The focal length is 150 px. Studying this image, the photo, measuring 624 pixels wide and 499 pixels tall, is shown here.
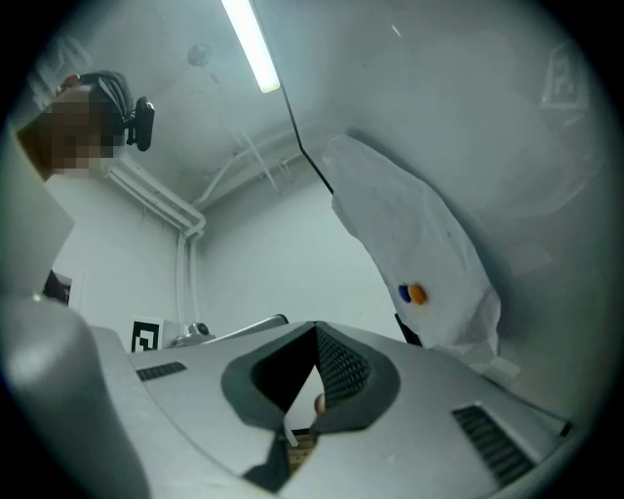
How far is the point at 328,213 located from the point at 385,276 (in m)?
1.63

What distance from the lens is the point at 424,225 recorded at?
11.1 centimetres

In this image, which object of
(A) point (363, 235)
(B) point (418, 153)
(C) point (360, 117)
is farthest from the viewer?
(A) point (363, 235)

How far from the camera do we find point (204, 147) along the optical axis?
1564mm

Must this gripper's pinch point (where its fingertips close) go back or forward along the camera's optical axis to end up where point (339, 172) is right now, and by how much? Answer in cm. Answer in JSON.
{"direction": "forward", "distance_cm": 10.0}

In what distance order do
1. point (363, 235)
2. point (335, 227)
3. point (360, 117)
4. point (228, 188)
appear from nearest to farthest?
point (360, 117)
point (363, 235)
point (335, 227)
point (228, 188)

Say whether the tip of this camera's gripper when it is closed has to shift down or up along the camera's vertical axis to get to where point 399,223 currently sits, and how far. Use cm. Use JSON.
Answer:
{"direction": "up", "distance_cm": 8.2}

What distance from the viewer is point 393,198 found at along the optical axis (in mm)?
135

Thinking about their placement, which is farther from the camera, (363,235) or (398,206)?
(363,235)

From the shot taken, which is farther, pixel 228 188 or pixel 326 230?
pixel 228 188

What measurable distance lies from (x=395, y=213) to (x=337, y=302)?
4.354ft

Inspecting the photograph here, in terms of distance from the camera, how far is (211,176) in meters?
1.92

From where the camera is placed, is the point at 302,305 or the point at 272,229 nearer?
the point at 302,305

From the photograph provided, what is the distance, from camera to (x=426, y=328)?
0.16 m

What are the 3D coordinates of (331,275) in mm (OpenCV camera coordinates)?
(184, 255, 1475)

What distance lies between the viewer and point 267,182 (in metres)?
2.28

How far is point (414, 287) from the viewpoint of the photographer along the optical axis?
164 mm

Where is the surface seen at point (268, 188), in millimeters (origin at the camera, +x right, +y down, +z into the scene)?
(-711, -992, 2213)

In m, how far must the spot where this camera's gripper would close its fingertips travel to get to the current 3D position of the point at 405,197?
0.14

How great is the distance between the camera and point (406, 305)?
205mm

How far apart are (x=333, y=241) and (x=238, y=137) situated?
1996mm

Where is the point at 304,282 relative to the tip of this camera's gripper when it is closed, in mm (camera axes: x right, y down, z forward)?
(-77, 277, 1391)

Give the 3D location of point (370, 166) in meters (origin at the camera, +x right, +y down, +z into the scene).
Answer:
(0.061, -0.088, 0.136)

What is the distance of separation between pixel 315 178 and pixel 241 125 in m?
1.24

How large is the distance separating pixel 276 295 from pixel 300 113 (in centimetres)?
150.1

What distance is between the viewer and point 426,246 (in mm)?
119

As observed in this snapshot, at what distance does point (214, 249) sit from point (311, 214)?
1.50 m
